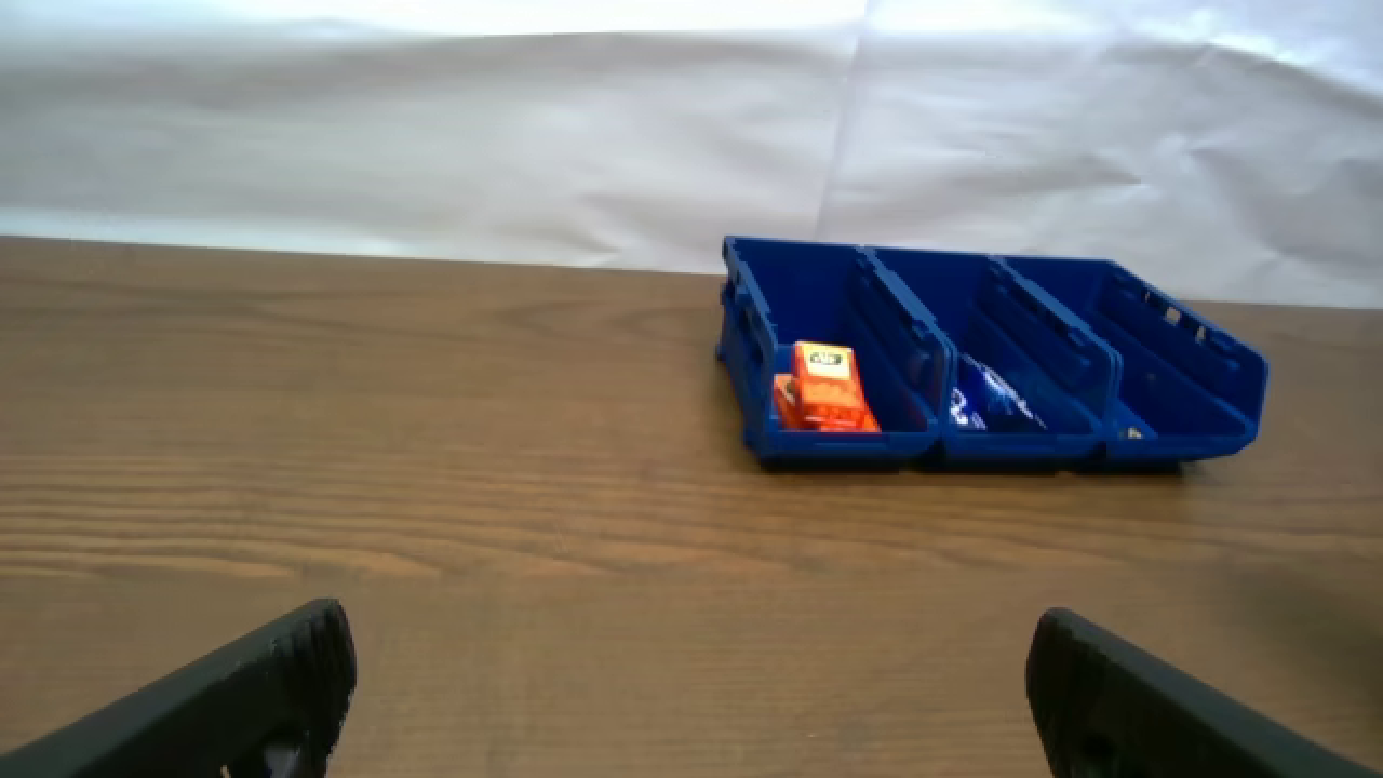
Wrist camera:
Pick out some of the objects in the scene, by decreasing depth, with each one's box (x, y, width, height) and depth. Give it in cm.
1. blue plastic bin: [717, 238, 229, 229], 49.7 cm
2. blue plastic bin: [1007, 257, 261, 205], 43.8 cm
3. blue snack package: [949, 354, 97, 78], 43.1 cm
4. blue plastic bin: [867, 249, 252, 216], 41.8 cm
5. orange snack package: [793, 341, 78, 89], 39.2 cm

